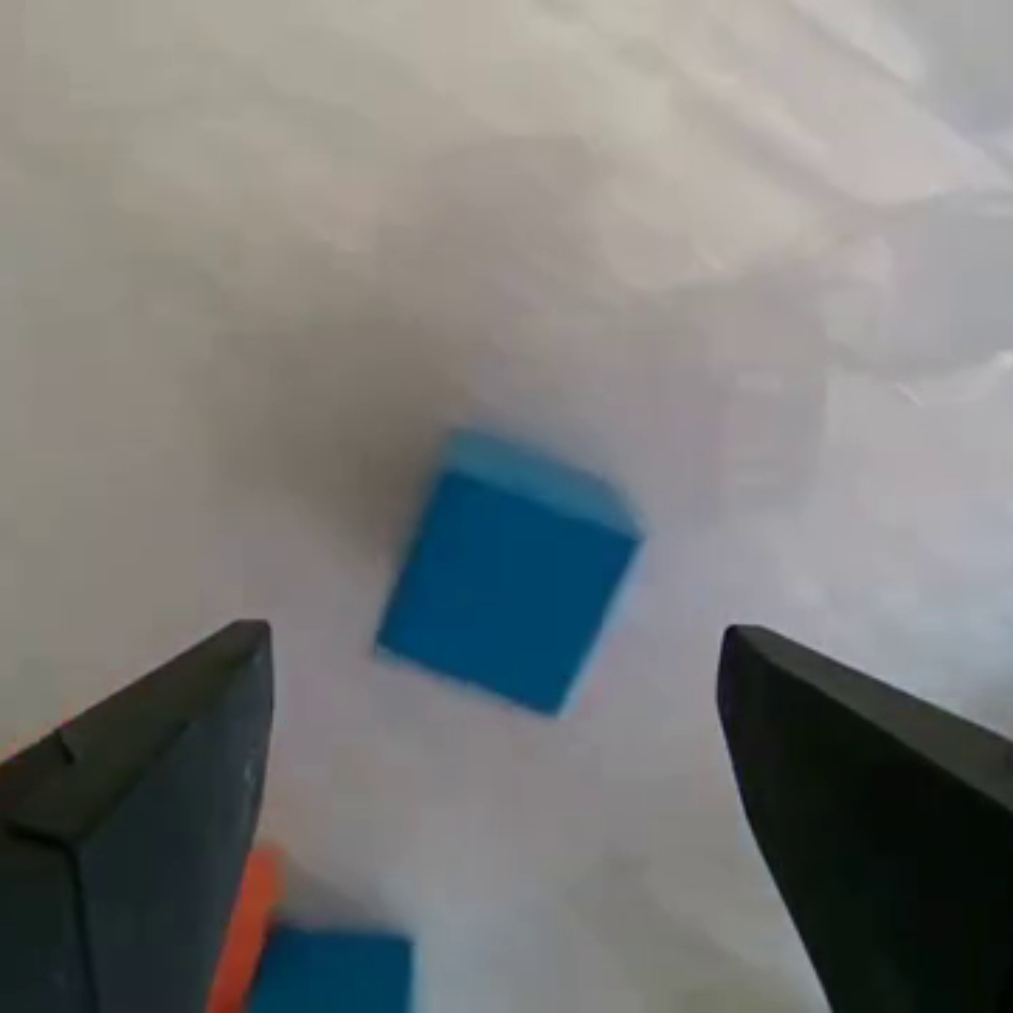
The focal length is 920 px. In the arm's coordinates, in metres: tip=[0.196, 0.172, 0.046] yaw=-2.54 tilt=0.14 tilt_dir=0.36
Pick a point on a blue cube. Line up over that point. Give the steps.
Blue cube: at (505, 572)
Spot straight below the gripper: (513, 550)
Error right in the picture ≈ -0.001 m
Error up in the picture ≈ -0.003 m
Picture right, in the arm's axes = (cos(yaw), sin(yaw)) = (cos(-2.54), sin(-2.54)) = (-0.824, -0.566)
Picture up, in the arm's axes = (-sin(yaw), cos(yaw)) = (0.566, -0.824)
Move = error right × picture right + error up × picture up = -0.001 × (-0.824, -0.566) + (-0.003) × (0.566, -0.824) = (-0.001, 0.003) m
Target = tip + move = (0.196, 0.172) + (-0.001, 0.003) = (0.195, 0.175) m
Length of the move = √((-0.001)² + 0.003²) = 0.003 m
Lined up to begin with (within 0.02 m)? 0.003 < 0.02, so yes
